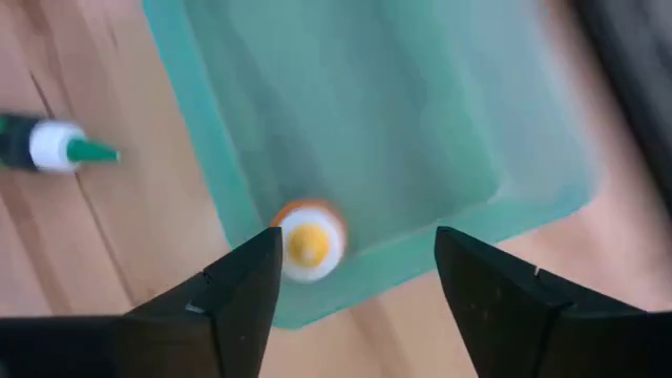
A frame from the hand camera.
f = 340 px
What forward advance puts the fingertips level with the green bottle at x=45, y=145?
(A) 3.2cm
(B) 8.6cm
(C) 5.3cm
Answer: (B) 8.6cm
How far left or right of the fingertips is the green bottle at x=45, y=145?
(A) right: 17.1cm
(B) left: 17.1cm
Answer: (B) left: 17.1cm
